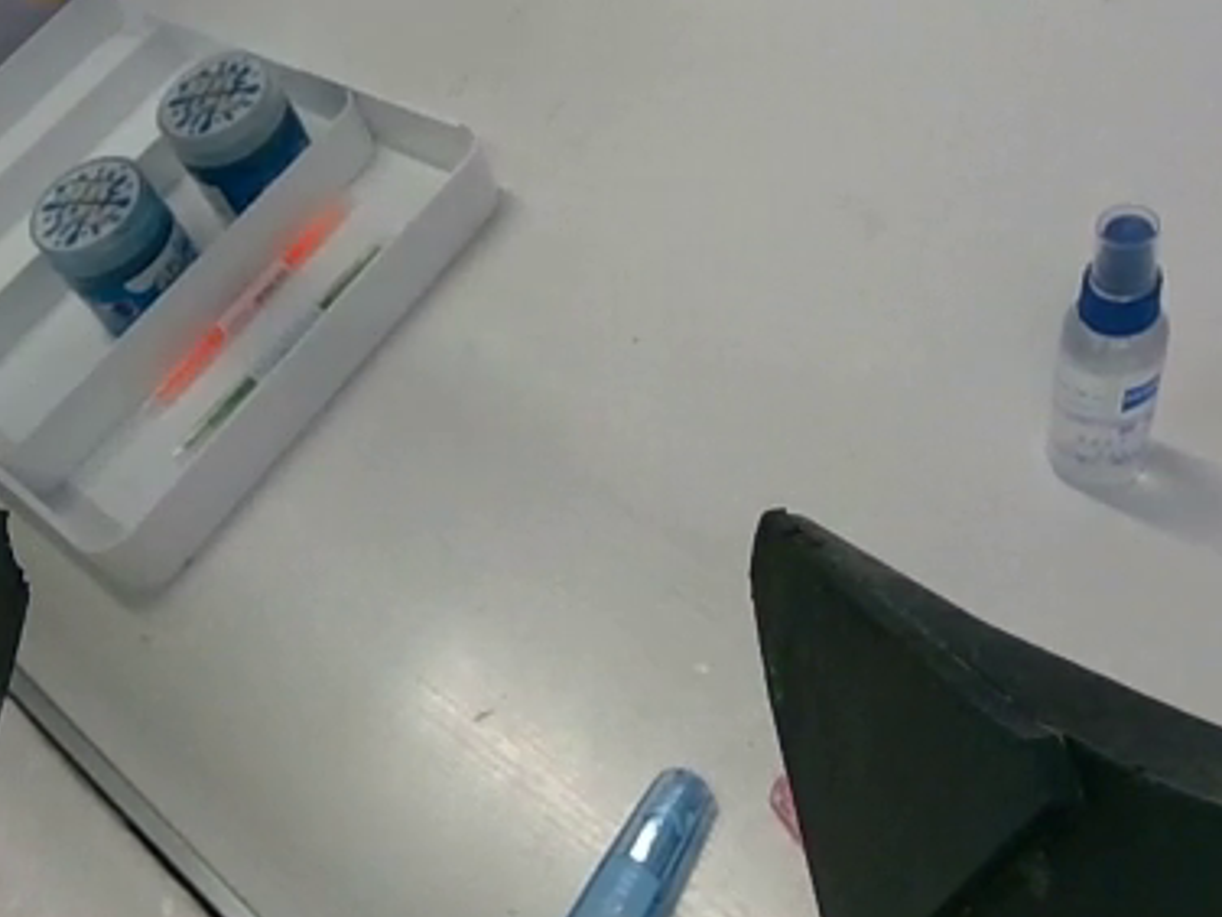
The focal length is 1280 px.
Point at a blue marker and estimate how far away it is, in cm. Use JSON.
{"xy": [628, 892], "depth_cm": 41.9}
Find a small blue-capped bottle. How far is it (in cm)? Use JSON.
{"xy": [1109, 349], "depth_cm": 39.6}
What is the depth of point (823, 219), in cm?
56.8
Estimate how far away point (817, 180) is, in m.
0.581
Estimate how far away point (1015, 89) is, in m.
0.575
